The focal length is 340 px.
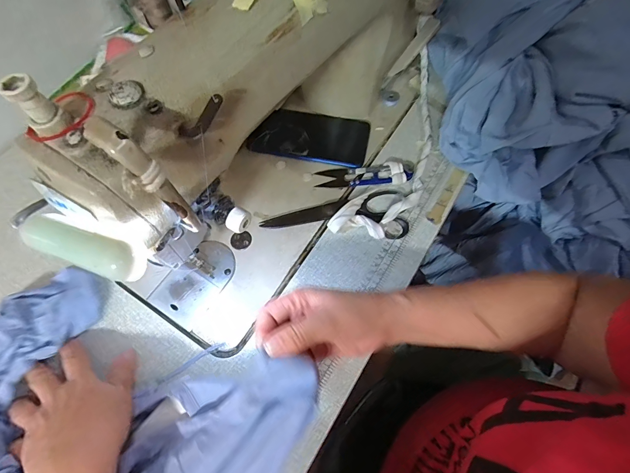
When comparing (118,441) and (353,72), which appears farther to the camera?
(353,72)

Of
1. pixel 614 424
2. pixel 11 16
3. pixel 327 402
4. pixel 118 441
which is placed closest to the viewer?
pixel 614 424

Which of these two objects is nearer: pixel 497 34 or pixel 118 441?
pixel 118 441

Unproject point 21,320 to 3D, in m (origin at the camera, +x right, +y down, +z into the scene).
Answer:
(-0.289, 0.083, 0.332)

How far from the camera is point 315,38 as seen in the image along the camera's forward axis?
0.27 meters

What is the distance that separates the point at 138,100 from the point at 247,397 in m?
0.22

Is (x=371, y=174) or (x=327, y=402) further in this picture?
(x=371, y=174)

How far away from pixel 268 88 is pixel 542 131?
32.1 centimetres

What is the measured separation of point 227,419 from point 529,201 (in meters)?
0.41

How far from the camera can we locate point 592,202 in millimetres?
398

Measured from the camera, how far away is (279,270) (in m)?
0.38

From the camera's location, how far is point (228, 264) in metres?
0.38

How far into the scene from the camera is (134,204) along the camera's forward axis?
197 mm

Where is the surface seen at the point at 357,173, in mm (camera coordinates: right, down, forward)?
(53, -79, 425)

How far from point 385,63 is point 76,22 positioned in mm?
418

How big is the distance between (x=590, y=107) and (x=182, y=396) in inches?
20.43

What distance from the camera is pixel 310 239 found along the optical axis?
1.295 feet

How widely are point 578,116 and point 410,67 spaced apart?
0.23m

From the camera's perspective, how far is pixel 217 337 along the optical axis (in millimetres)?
352

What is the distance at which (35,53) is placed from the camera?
0.42 m

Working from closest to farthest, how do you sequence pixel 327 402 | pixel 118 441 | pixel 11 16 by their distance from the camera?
pixel 118 441 < pixel 327 402 < pixel 11 16

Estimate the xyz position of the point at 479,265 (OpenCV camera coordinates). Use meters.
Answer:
(0.265, 0.048, 0.544)

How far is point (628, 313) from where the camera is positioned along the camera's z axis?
259 mm
